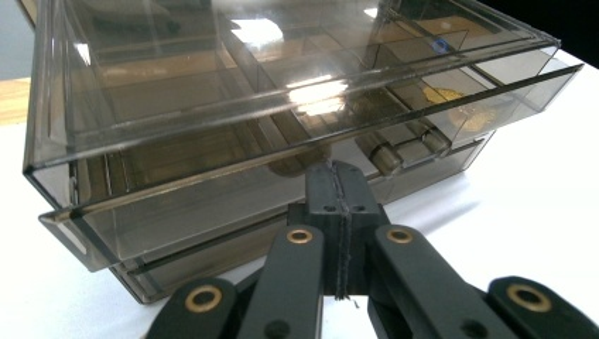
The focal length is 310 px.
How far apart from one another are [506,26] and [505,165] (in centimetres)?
12.0

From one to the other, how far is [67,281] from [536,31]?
282 mm

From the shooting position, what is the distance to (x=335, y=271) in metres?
0.082

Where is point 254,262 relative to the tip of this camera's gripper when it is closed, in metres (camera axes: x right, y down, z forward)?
(-0.035, 0.045, 0.060)

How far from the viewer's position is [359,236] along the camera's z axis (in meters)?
0.080

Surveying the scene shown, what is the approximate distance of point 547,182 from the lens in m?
0.241

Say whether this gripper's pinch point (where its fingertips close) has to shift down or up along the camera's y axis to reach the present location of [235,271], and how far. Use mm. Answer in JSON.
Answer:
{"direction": "down", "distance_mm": 48}

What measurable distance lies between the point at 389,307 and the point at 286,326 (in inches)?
1.29

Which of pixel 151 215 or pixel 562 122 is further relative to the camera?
pixel 562 122

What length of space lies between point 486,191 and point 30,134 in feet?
0.849

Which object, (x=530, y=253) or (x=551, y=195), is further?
(x=551, y=195)

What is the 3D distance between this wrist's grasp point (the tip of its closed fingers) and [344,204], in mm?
29

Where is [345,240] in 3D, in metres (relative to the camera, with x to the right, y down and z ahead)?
(0.012, 0.019, 0.081)

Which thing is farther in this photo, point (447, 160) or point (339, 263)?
point (447, 160)

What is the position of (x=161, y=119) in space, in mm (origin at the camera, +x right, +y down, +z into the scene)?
(-35, -13, 78)

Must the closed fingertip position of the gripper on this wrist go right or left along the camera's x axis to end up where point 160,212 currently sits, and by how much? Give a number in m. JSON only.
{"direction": "left", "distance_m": 0.047}

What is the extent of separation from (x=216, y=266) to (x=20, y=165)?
15.6 cm

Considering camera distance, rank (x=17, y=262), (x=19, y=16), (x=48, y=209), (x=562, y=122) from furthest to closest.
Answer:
1. (x=19, y=16)
2. (x=562, y=122)
3. (x=48, y=209)
4. (x=17, y=262)

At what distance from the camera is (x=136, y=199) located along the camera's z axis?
7.4cm

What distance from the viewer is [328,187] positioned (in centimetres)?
9.1

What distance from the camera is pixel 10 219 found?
175 millimetres

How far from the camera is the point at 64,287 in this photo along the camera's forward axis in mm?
155

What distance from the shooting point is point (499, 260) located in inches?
7.54

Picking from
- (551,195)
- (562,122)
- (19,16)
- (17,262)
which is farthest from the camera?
(19,16)

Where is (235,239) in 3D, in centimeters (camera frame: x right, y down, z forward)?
(-3.0, 3.2, 14.0)

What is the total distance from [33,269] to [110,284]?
4.2 cm

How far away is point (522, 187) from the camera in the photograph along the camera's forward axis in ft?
0.772
